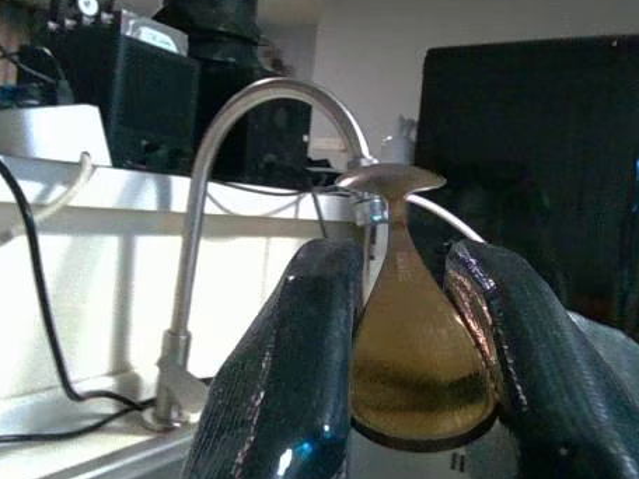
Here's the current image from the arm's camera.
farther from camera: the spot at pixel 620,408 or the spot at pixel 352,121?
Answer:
The spot at pixel 352,121.
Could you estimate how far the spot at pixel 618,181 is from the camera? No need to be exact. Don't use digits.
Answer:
Twenty-four inches.
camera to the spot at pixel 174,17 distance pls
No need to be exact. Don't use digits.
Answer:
Twenty-seven inches.
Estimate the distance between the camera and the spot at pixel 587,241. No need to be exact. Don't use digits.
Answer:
Twenty-five inches.
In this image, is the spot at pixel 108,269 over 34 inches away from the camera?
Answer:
Nope.
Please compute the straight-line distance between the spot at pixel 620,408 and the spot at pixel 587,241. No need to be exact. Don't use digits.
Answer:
Twenty-five inches.
